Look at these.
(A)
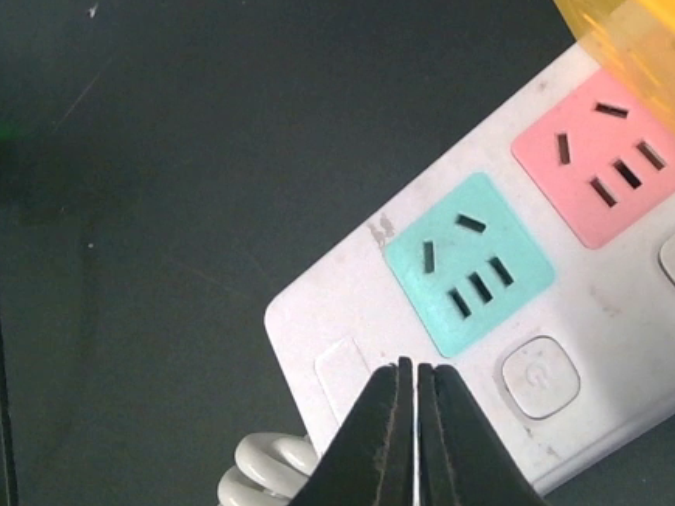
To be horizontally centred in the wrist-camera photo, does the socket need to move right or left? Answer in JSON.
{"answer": "left"}
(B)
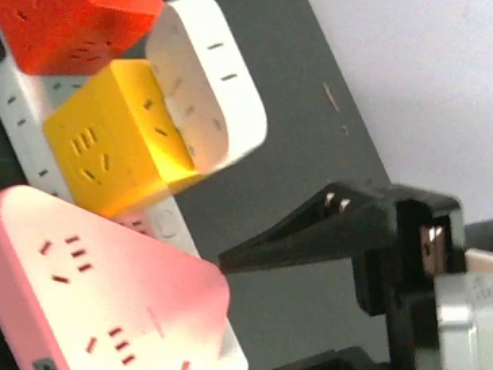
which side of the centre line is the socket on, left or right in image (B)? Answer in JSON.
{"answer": "left"}
